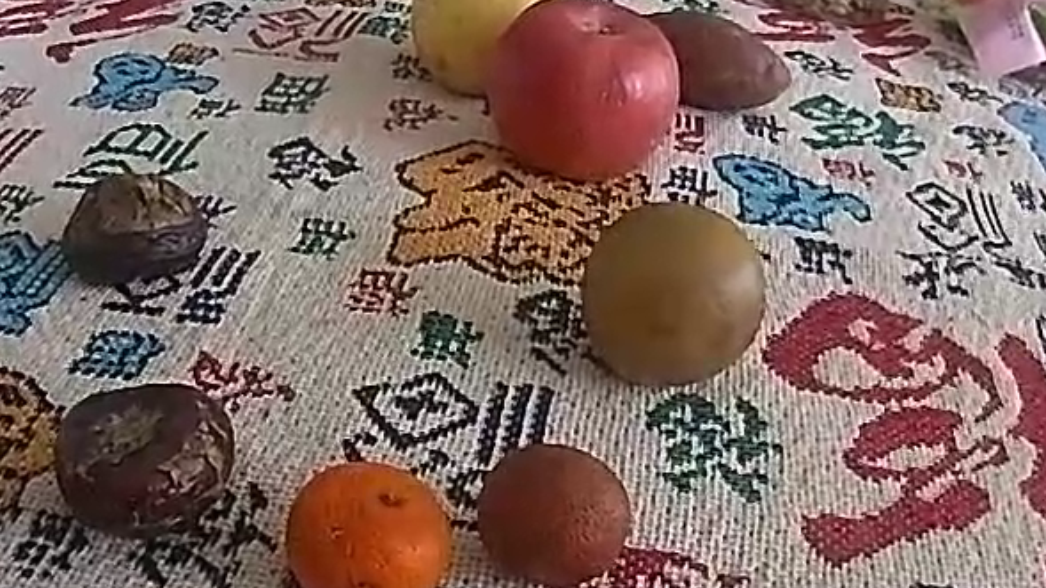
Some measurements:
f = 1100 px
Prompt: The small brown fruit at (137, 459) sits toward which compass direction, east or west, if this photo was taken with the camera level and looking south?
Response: East.

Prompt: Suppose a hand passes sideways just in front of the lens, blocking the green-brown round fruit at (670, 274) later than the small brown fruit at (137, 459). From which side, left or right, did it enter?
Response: Left.

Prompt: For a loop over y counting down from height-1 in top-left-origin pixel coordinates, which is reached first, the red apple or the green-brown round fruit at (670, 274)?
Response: The green-brown round fruit.

